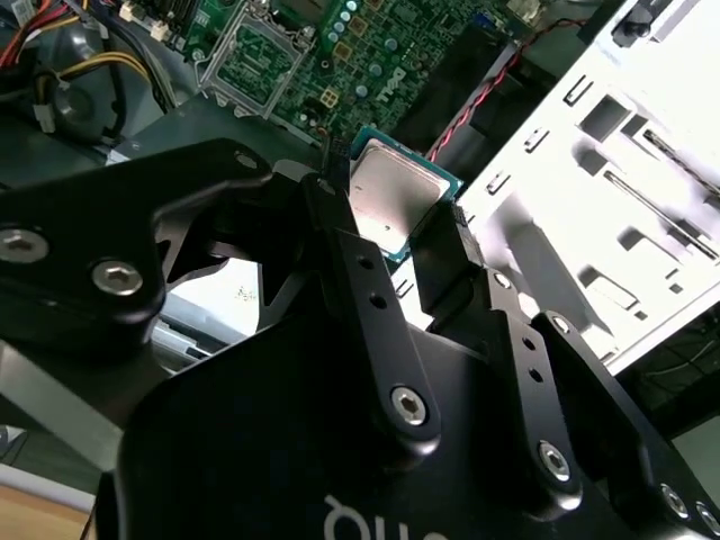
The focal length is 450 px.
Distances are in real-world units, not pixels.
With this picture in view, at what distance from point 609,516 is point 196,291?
210mm

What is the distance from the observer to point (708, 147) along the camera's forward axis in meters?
0.34

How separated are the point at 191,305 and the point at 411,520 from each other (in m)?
0.21

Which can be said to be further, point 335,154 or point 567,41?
point 567,41

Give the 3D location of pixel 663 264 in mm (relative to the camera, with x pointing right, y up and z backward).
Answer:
(271, 3, -391)

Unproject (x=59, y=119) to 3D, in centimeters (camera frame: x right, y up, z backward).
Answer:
(-23.0, 11.4, -33.9)

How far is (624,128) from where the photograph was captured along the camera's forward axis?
325 mm

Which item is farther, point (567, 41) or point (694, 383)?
point (694, 383)

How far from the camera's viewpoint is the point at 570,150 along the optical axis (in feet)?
1.14

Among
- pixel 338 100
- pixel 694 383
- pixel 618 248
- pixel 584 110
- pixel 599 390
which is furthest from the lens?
pixel 694 383

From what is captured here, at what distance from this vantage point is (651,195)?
0.36 m

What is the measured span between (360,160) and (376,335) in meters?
0.08

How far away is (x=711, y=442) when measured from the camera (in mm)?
1267

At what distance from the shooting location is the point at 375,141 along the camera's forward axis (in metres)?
0.14

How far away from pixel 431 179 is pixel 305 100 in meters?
0.20

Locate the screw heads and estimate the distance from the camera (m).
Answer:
(411, 406), 0.069 m

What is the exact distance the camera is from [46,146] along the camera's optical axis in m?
0.33

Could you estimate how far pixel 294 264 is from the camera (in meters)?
0.11
